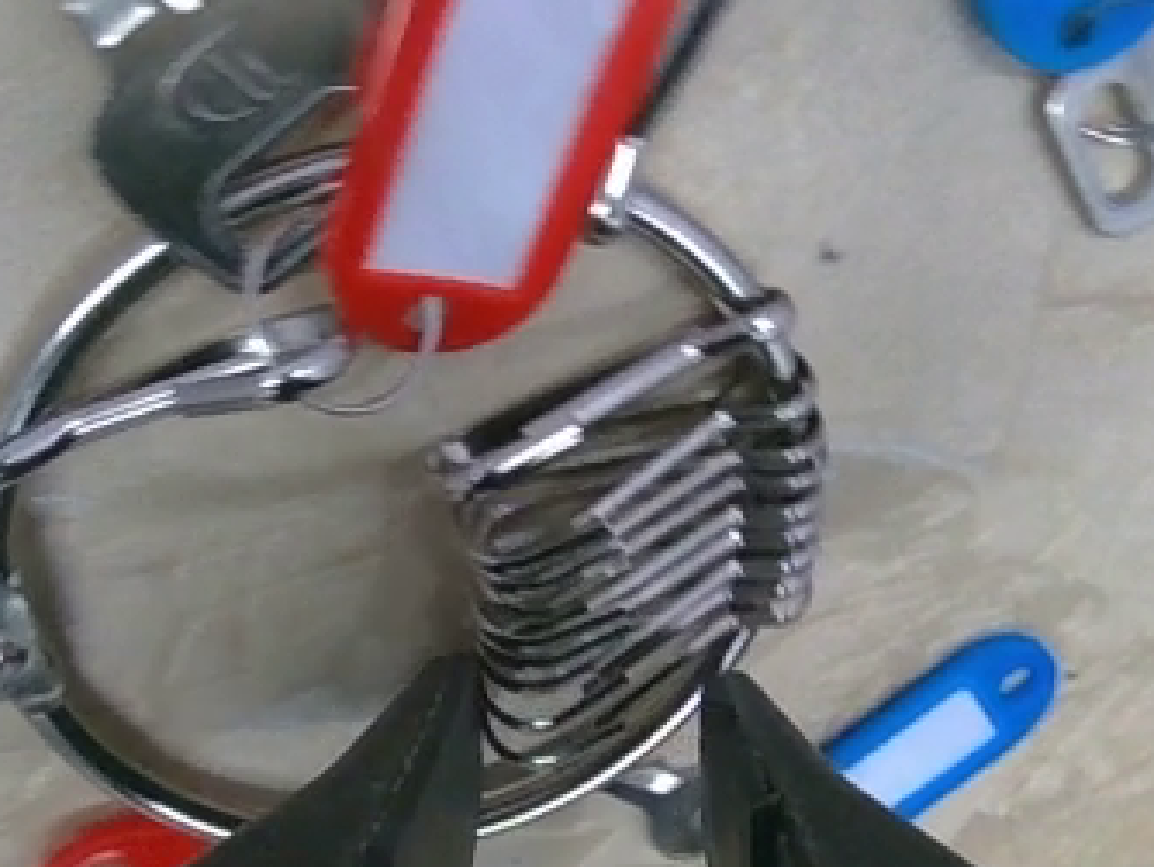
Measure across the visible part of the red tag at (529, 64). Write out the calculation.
Physical span ≈ 2.1 cm
Edge pixels: (389, 10), (634, 106)
Span in the image = √((634 - 389)² + (106 - 10)²) = 263 px
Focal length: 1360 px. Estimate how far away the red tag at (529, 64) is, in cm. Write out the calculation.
Distance from the camera = focal length × physical span / span in the image = 1360 × 2.1 / 263 = 10.9 cm
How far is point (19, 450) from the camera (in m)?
0.12
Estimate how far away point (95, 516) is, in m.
0.13
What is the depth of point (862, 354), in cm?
14.4
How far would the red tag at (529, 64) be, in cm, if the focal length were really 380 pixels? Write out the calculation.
Distance from the camera = focal length × physical span / span in the image = 380 × 2.1 / 263 = 3.0 cm
